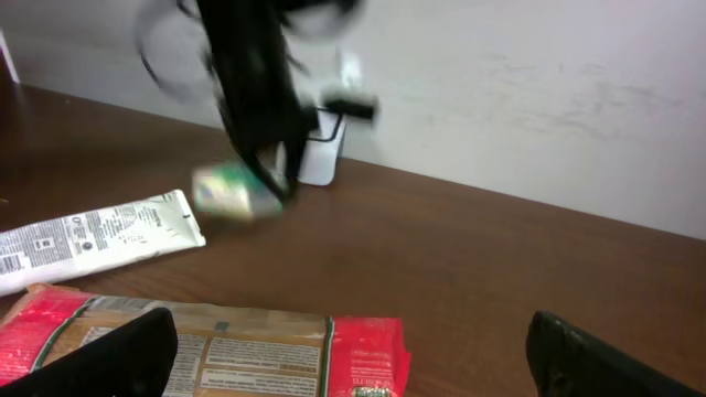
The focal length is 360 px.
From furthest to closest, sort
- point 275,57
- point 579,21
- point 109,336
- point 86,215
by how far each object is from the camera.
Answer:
point 579,21 → point 86,215 → point 275,57 → point 109,336

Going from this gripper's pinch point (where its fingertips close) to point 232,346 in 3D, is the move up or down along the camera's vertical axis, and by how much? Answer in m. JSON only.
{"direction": "down", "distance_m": 0.068}

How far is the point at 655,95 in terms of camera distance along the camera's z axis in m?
0.485

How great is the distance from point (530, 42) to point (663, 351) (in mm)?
405

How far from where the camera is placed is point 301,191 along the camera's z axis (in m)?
0.533

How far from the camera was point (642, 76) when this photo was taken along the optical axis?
48.1 centimetres

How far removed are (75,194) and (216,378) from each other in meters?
0.373

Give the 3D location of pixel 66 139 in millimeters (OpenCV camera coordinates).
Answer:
(-484, -99, 606)

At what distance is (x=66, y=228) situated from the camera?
32.7 centimetres

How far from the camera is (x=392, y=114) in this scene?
61.0 cm

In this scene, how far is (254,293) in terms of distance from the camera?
13.45 inches

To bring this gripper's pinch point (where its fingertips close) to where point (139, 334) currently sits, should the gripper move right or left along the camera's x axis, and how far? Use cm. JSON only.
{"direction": "left", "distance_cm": 4.7}

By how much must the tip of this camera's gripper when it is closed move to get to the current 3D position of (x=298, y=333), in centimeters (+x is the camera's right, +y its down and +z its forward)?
(-3.8, 6.5, 16.8)

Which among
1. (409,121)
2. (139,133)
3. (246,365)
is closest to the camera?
(246,365)

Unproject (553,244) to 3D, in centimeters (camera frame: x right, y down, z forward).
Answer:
(27.3, 6.3, 47.7)

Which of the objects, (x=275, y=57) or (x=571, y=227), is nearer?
(x=275, y=57)

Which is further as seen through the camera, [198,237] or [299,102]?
[198,237]

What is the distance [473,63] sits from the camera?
53.9 centimetres

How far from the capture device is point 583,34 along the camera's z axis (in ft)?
1.583

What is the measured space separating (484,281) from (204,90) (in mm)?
618

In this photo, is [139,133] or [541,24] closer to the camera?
[541,24]

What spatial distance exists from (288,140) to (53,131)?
58.1 cm

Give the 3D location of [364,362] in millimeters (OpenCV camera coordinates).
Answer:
(10, 115, 248)

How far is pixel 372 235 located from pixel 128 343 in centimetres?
38.5

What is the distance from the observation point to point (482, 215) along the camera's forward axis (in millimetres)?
527

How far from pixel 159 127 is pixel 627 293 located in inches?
31.10

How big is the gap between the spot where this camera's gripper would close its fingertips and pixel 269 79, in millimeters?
223
